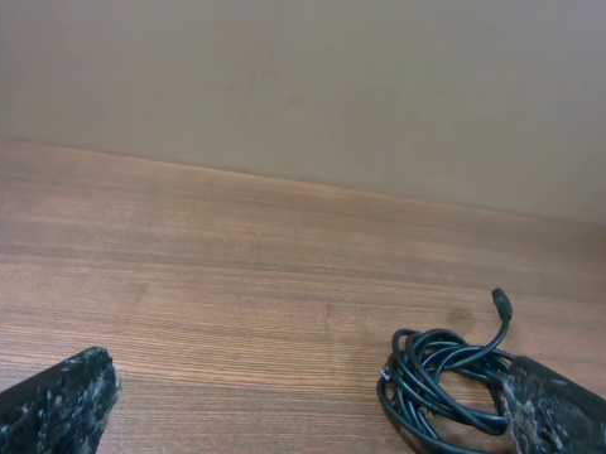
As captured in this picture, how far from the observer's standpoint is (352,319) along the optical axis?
379mm

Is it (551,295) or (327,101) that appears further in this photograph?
(327,101)

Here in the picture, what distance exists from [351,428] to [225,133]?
44.3 centimetres

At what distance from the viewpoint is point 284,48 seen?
54.3cm

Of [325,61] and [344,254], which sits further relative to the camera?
[325,61]

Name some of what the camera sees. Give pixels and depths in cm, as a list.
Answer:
- plain wall (314, 87): 57.0 cm

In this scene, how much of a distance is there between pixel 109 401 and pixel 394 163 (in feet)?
1.922

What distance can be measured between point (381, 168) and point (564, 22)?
31.3 cm

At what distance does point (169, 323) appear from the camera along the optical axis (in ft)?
1.102

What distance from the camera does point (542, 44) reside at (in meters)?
0.551

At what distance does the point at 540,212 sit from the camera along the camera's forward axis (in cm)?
69.1

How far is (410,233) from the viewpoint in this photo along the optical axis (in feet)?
1.805

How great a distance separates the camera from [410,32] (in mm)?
538

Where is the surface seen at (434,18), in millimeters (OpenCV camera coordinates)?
(174, -275, 531)

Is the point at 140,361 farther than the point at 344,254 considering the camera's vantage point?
No

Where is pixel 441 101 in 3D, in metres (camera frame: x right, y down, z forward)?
(0.200, -0.182, 0.587)

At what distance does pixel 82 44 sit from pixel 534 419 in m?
0.619

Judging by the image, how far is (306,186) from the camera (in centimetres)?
62.0
